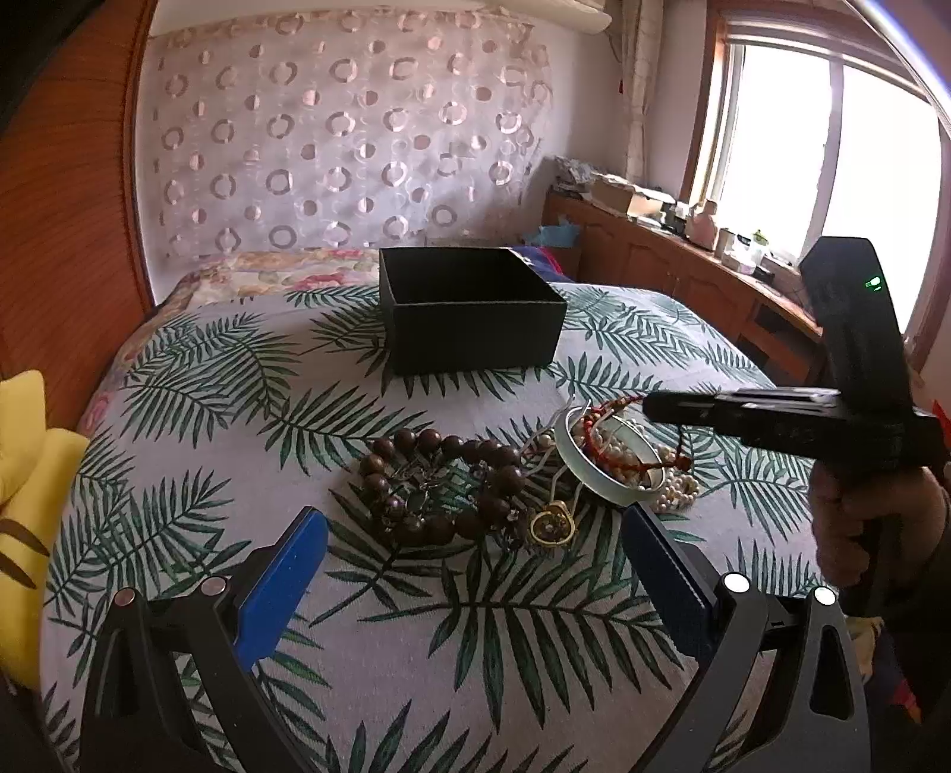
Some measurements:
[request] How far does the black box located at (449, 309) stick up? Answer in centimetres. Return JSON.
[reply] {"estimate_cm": 5.7}
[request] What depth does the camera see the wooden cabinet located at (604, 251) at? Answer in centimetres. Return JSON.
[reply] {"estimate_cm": 170.3}
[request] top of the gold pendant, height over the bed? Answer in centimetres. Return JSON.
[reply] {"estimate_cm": 2.5}
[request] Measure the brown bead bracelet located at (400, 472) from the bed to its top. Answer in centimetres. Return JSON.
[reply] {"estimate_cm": 3.3}
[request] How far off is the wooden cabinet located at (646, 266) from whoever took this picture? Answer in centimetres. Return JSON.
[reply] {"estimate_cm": 147.0}
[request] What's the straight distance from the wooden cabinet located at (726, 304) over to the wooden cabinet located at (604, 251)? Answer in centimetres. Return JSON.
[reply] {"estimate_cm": 76.6}
